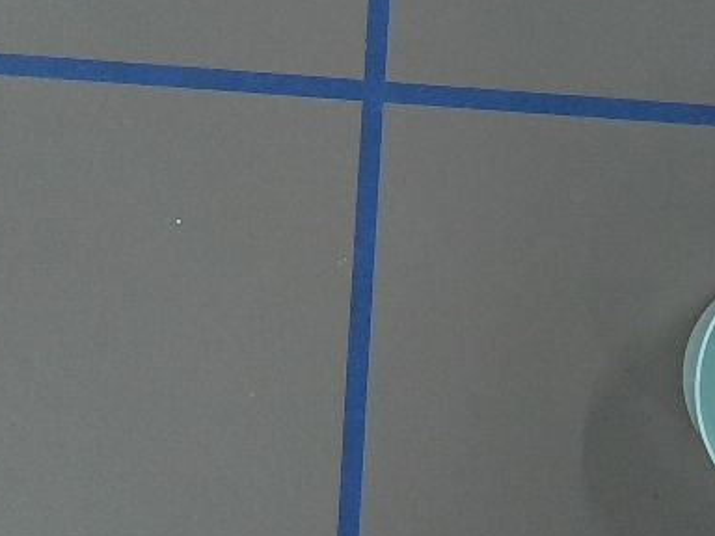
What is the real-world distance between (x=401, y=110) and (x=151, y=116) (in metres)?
0.115

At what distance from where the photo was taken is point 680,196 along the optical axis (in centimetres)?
40.5

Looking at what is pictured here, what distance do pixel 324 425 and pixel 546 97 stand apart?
186 mm

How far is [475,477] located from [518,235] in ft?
0.378

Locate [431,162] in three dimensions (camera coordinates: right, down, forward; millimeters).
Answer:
(35, -50, 404)

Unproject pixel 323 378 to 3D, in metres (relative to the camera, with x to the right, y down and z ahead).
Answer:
(-0.016, 0.051, 0.407)

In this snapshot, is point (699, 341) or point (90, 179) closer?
point (699, 341)

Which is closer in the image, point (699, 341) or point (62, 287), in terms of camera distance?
point (699, 341)

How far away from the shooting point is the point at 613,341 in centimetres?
40.7

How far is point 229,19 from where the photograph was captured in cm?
40.3

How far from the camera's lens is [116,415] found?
40.7 centimetres

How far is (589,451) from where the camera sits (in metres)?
0.408

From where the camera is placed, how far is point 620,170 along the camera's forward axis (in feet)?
1.327

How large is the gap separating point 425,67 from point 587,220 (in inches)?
4.17

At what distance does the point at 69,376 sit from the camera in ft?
1.334

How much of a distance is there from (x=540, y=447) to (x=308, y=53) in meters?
0.216

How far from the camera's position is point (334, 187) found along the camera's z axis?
40.5 cm

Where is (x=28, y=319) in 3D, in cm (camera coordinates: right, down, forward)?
(-14.9, 2.3, 40.6)

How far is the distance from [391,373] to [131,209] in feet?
0.466

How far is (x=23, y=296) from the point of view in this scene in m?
0.406
